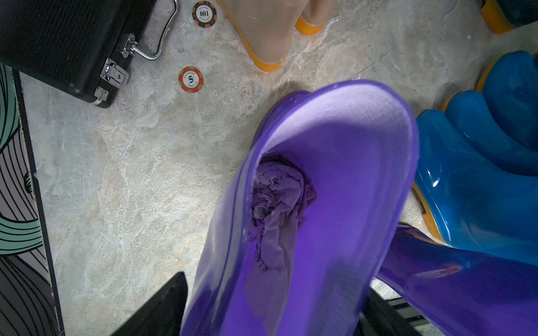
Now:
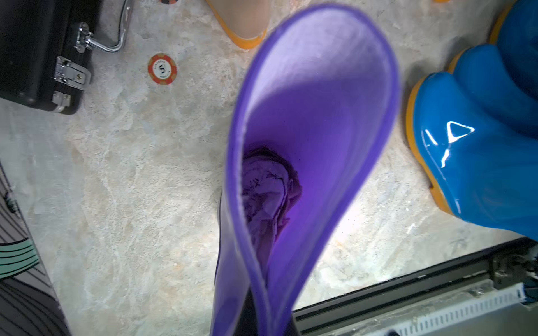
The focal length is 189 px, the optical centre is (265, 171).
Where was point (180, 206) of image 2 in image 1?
[189, 204]
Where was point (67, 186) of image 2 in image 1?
[87, 172]
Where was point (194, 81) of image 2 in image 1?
[217, 93]
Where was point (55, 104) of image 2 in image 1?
[96, 97]
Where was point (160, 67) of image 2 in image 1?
[190, 77]
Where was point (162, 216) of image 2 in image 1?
[171, 211]
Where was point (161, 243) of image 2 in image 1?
[166, 237]
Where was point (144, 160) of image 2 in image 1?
[162, 156]
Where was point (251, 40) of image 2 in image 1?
[271, 64]
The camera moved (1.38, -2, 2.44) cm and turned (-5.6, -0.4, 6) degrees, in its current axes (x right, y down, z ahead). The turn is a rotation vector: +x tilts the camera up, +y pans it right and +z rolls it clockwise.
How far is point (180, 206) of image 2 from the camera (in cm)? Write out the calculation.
Match in image 1: (189, 204)
Lens distortion: small
With the camera's turn undone = (189, 204) rotated by (5.6, 0.4, -6) degrees = (194, 193)
Shift in x = 194 − 180 = 14 px
Pixels from centre = 194 − 265 = -71 px
Depth = (focal length × move right − pixels from centre × move ahead) / shift = (189 × 1.38 − (-71) × 2.44) / 14 = (260.82 − (-173.24)) / 14 = 434.06 / 14 = 31.0 cm
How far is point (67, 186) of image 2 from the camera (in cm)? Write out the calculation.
Match in image 1: (87, 172)
Lens distortion: small
With the camera's turn undone = (87, 172) rotated by (5.6, 0.4, -6) degrees = (90, 172)
Shift in x = 90 − 67 = 23 px
Pixels from centre = 90 − 265 = -175 px
Depth = (focal length × move right − pixels from centre × move ahead) / shift = (189 × 1.38 − (-175) × 2.44) / 23 = (260.82 − (-427)) / 23 = 687.82 / 23 = 29.9 cm
